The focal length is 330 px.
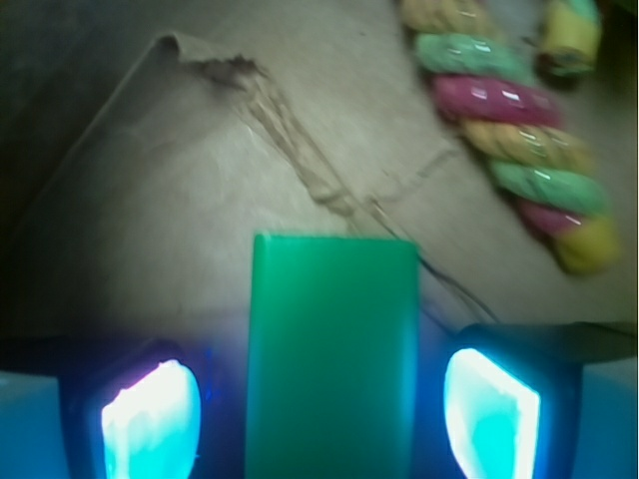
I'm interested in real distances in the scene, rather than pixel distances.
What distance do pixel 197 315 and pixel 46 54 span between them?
0.244 feet

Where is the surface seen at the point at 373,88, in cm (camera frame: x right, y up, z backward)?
(1.7, 3.7, -7.7)

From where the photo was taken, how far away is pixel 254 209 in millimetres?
75

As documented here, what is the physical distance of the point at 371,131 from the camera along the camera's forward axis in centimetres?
7.7

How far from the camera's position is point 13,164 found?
0.076 meters

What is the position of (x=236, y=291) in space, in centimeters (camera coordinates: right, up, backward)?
(-1.5, -1.1, -7.4)

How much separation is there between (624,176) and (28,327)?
15.4 centimetres

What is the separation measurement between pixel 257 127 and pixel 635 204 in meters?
0.095

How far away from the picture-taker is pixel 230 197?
76mm

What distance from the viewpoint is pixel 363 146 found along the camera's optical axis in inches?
3.01

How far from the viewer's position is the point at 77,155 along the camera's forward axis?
7.7 cm

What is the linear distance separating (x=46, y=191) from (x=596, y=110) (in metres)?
0.140

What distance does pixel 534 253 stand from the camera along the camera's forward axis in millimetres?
72

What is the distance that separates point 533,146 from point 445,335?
0.043 meters

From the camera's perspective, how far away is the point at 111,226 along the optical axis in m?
0.076

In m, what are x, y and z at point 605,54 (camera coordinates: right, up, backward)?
(0.081, 0.051, -0.076)

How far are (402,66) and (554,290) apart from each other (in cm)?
6.3

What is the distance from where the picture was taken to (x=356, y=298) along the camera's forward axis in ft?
0.183
